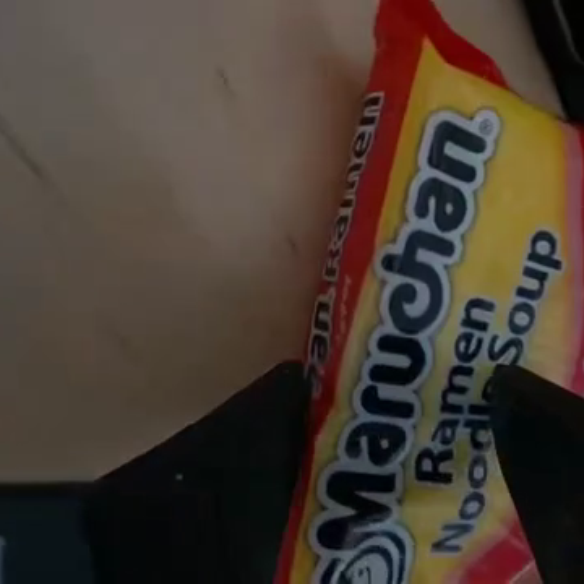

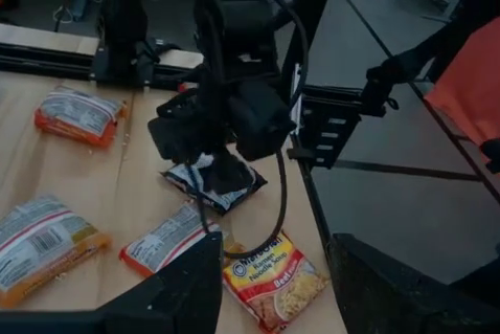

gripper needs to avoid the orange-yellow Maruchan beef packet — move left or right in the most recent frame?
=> right
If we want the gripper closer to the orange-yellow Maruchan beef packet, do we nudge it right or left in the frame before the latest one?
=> right
